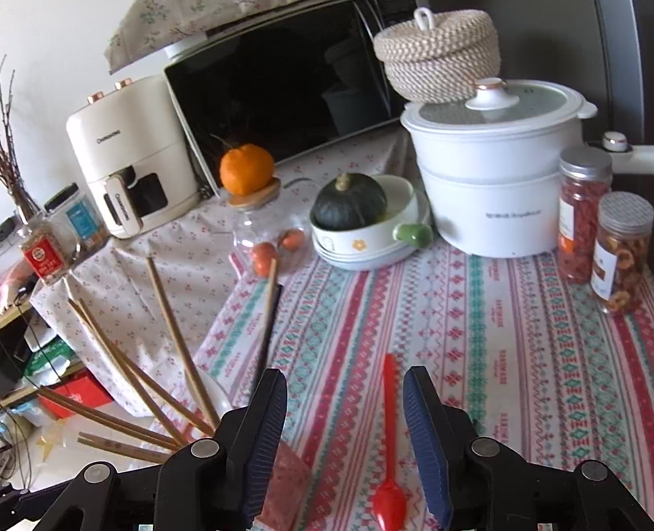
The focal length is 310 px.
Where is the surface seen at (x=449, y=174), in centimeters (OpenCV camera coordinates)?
(13.8, -10.5, 39.7)

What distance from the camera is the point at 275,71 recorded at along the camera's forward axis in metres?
0.560

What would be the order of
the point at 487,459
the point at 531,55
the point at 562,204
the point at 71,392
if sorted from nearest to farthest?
the point at 487,459 < the point at 562,204 < the point at 531,55 < the point at 71,392

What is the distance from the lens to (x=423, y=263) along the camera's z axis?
0.485 m

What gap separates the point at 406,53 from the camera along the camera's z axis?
39.3 cm

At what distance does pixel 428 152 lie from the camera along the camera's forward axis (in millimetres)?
409

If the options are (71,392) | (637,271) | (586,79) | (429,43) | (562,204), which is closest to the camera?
(637,271)

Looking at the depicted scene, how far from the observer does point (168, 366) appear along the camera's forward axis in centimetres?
72.4

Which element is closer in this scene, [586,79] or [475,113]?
[475,113]

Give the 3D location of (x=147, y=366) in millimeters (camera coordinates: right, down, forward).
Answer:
(-398, 219, 725)

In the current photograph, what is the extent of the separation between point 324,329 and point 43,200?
0.960 meters

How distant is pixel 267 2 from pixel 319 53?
132 mm

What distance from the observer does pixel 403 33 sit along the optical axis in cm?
42.1

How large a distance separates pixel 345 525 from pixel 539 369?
0.227 meters

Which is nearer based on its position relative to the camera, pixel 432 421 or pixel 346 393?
pixel 432 421

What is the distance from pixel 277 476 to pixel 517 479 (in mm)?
243

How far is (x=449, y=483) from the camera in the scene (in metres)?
0.066

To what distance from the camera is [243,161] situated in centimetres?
51.0

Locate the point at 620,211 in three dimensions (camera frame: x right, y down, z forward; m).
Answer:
(0.267, -0.053, 0.258)

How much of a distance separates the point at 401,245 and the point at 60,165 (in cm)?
94.5

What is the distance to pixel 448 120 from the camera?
0.388 m

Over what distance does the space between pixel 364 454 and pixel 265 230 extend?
14.68 inches

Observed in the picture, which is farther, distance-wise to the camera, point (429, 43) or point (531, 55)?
point (531, 55)
